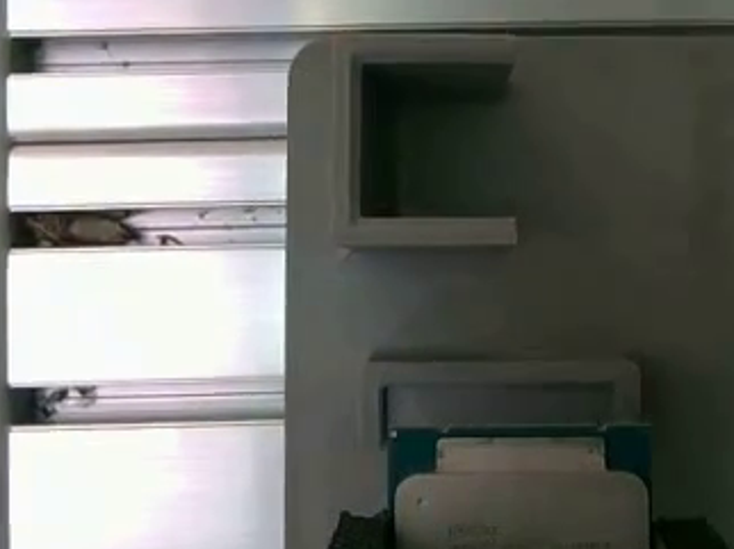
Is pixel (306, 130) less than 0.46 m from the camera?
yep

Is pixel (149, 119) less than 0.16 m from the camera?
nope

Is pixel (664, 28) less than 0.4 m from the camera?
yep

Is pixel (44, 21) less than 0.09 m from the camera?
nope

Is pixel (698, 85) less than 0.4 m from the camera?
yep

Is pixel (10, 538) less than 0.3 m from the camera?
yep

